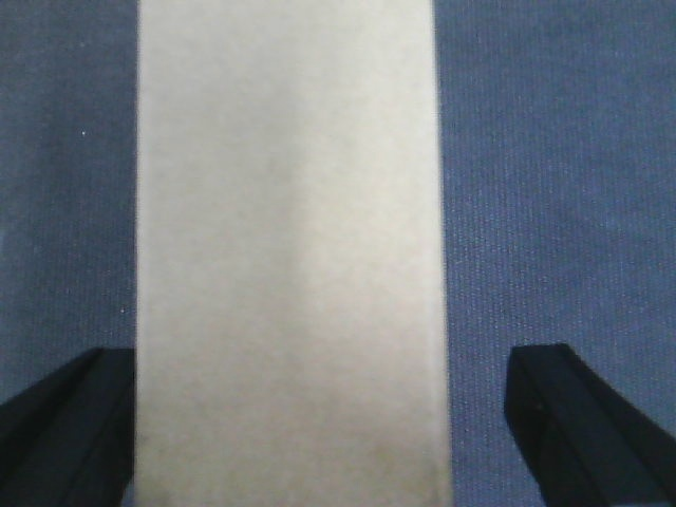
For the log: distance between the spot at pixel [199, 339] and the spot at pixel [440, 294], in m? Tell me briefly. Straight line: 0.040 metres.
Check which of the spot at pixel [231, 106] and the spot at pixel [97, 95] is farther from the camera. Tell me briefly. Farther: the spot at pixel [97, 95]
What is the distance between the camera and the spot at pixel [440, 294], in m? Tell me briefly. That's 0.086 metres.
Depth estimate for the spot at pixel [199, 339], please. In m, please. Tell me briefly. Depth: 0.085 metres.
Compared with the spot at pixel [580, 230], is the spot at pixel [432, 151] closer to the camera? Answer yes or no. Yes
does the spot at pixel [49, 83] exceed 0.5 metres in distance from the camera
Answer yes or no. No
What's the length of the vector from the spot at pixel [432, 151] to the spot at pixel [580, 230], in m? Tell me briefly. Somewhere around 0.178 metres.
